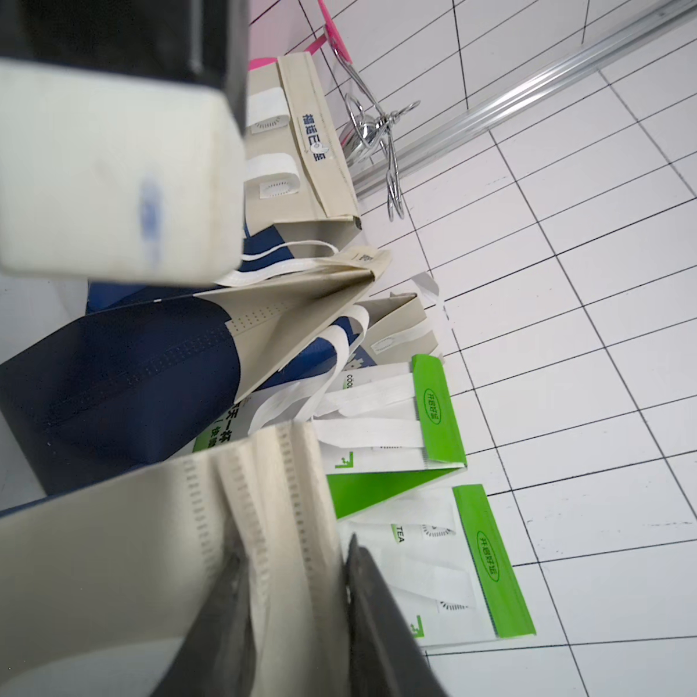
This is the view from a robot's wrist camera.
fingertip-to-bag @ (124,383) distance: 18.5cm.
